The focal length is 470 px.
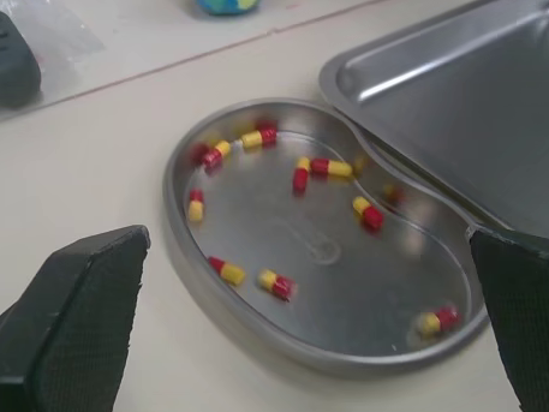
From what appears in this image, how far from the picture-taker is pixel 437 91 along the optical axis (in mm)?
323

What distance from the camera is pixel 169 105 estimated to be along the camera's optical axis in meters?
0.313

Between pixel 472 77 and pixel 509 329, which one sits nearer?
pixel 509 329

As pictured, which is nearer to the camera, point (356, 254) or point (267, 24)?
point (356, 254)

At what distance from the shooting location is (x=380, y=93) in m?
0.323

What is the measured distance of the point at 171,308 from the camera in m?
0.202

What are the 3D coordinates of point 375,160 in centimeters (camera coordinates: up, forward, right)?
(2.3, 24.2, 5.2)

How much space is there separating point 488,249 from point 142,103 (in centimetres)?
27.0

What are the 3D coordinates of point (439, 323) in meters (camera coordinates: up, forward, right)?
(-0.048, 0.192, 0.067)

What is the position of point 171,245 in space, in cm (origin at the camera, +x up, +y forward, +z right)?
(-1.9, 22.8, -5.0)

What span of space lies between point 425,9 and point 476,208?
0.262 m

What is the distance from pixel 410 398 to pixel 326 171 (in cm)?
13.0

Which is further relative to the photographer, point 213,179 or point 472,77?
point 472,77

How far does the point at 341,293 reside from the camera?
0.692ft

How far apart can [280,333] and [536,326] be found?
0.358 feet

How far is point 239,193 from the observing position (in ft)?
0.844

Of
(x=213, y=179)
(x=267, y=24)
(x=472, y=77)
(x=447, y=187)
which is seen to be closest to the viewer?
(x=447, y=187)

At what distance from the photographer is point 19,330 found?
0.061 metres

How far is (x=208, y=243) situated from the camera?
0.765ft

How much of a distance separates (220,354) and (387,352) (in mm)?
65

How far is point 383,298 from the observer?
20.7cm

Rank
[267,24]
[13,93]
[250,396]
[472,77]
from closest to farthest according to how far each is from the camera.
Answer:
[250,396]
[13,93]
[472,77]
[267,24]

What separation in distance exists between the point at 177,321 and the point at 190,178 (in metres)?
0.088
